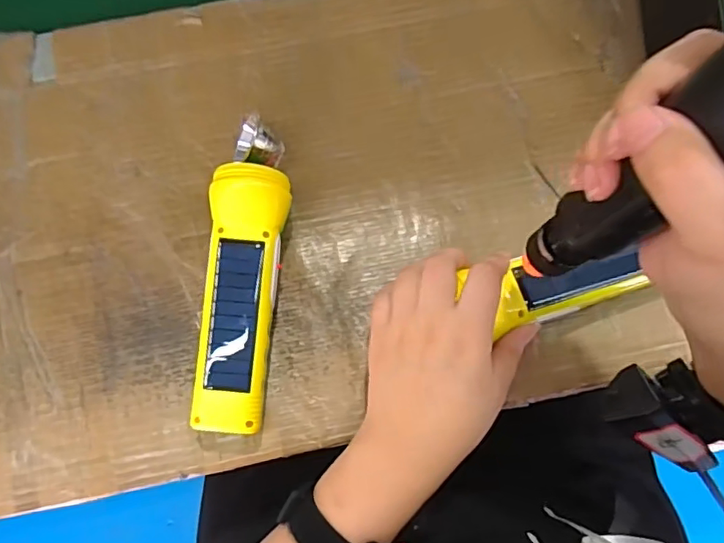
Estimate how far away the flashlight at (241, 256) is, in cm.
35.8
